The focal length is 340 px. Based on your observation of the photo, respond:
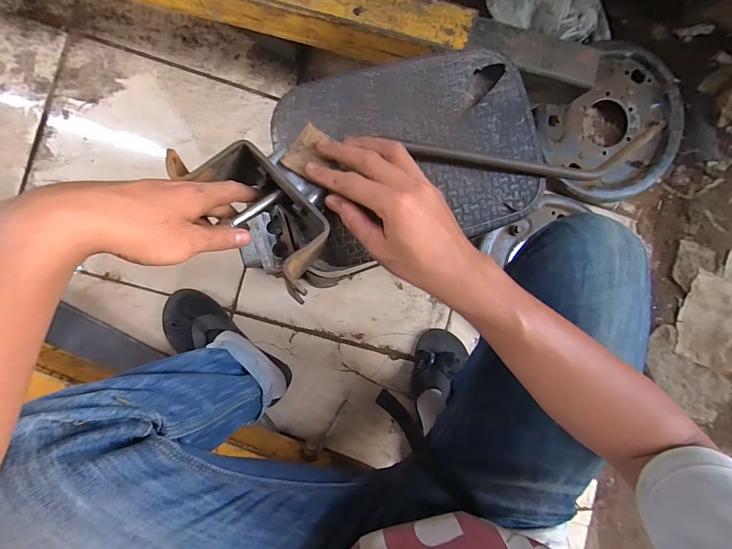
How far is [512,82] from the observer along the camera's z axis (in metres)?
0.376

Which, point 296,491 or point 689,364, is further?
point 689,364

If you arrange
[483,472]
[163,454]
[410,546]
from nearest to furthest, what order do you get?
[163,454], [410,546], [483,472]

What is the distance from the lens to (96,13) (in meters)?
0.579

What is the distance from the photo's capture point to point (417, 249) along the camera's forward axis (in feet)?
0.851

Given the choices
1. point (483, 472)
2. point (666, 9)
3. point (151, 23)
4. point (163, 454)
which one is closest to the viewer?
point (163, 454)

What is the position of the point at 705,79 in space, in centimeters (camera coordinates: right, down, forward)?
(64.3, -37.1, 67.8)

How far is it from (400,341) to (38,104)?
0.774 m

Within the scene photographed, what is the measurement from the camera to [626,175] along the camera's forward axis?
68.6 cm

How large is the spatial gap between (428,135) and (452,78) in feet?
0.223

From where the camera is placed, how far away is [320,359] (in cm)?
64.7

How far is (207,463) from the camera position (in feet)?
0.896

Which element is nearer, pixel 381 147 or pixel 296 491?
pixel 381 147

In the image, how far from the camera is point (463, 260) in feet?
0.884

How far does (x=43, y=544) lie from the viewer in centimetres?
17.3

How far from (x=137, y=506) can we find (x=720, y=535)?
0.355m

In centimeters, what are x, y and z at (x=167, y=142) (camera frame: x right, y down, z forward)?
(-36.1, -23.9, 60.4)

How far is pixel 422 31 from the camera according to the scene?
0.490 metres

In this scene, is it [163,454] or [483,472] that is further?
[483,472]

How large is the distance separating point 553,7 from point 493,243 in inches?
17.55

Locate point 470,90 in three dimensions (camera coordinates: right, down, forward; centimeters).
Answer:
(11.4, -20.2, 38.0)

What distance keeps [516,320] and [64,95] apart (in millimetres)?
796

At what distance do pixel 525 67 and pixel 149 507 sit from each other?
65.6 centimetres
